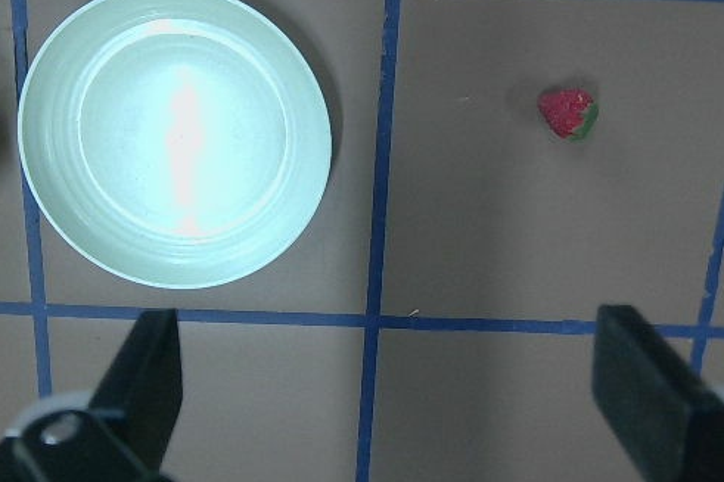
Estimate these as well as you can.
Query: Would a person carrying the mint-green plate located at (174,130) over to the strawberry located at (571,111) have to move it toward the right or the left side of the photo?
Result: right
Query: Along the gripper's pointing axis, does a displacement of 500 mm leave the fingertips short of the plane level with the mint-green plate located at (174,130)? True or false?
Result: false
